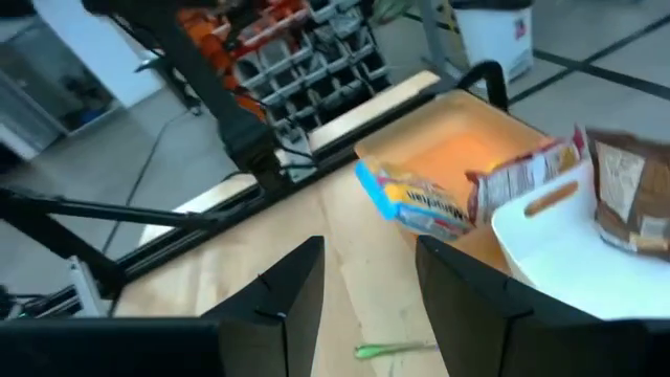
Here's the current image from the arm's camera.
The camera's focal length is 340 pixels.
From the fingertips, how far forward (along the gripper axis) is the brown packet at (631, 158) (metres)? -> 0.15 metres.
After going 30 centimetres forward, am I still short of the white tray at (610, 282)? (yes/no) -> No.
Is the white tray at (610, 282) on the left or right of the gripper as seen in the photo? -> Right.
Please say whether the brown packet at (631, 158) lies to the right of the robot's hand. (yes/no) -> Yes.
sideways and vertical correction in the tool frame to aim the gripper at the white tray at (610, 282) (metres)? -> Right: 0.23 metres, down: 0.13 metres.
